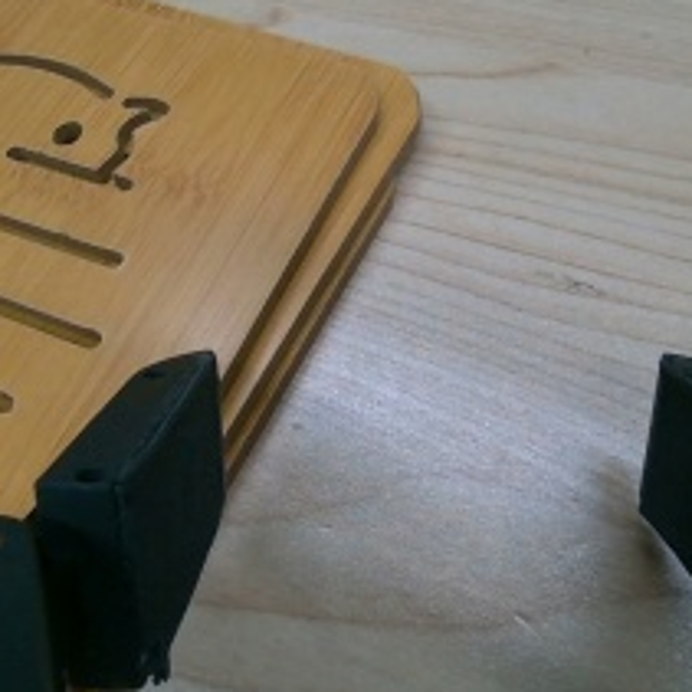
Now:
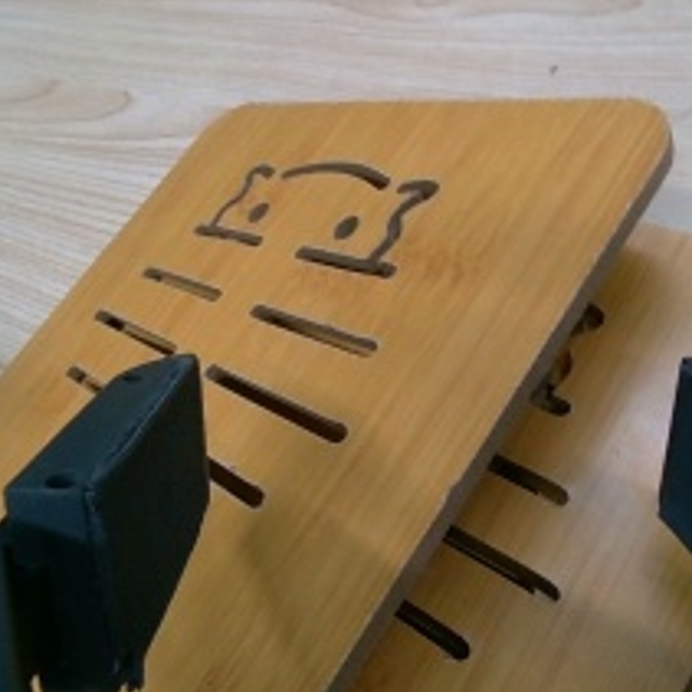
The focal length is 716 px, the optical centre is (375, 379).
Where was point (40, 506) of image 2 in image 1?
on the gripper
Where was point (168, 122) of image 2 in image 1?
out of view
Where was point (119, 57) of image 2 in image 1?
out of view
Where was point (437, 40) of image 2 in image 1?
out of view
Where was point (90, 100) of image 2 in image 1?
out of view
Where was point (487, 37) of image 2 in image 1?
out of view
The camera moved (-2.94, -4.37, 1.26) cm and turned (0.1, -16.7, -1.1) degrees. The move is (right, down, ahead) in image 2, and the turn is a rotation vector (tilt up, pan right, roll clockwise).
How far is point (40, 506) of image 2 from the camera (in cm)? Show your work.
Match in image 1: it moves with the camera, so can't triangulate
Estimated depth ≈ 6.5 cm
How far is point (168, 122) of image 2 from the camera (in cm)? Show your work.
Match in image 1: out of view, so can't triangulate
Estimated depth ≈ 22.2 cm
